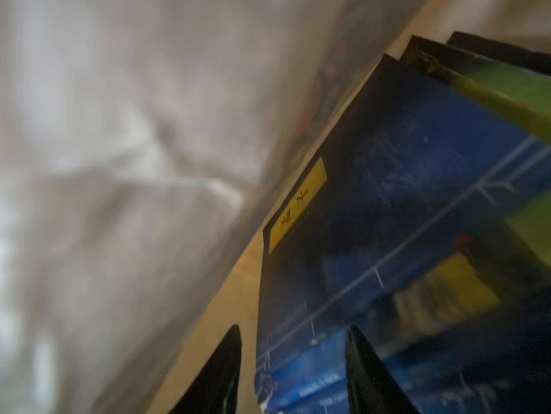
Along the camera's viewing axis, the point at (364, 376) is 2.7 inches out.
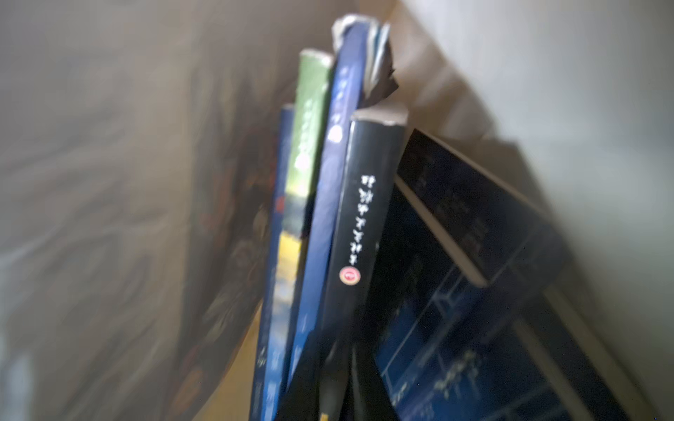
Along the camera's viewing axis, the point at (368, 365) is 2.9 inches out.
